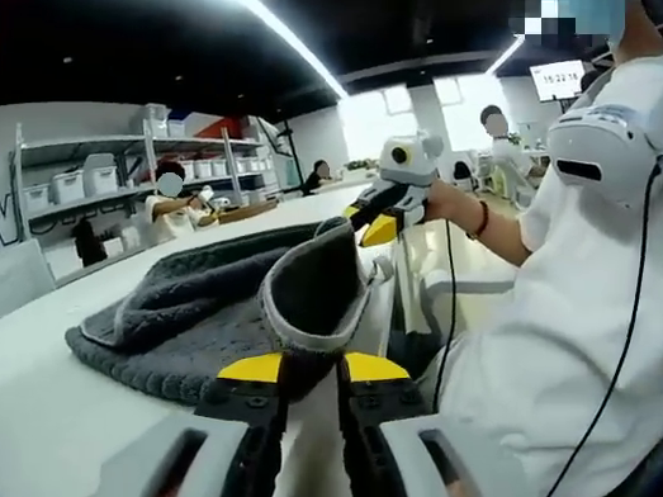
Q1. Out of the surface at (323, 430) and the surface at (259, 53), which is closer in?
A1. The surface at (323, 430).

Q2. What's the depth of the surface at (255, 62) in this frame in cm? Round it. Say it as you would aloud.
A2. Three hundred one centimetres.

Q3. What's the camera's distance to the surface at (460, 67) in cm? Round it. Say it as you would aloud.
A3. Three hundred ninety-six centimetres.

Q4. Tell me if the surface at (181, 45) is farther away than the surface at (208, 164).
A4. No.

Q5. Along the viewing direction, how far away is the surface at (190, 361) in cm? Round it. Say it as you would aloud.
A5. Seventeen centimetres.

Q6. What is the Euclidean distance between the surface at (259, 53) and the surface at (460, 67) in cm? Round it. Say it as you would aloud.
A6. Three hundred eighty-six centimetres.

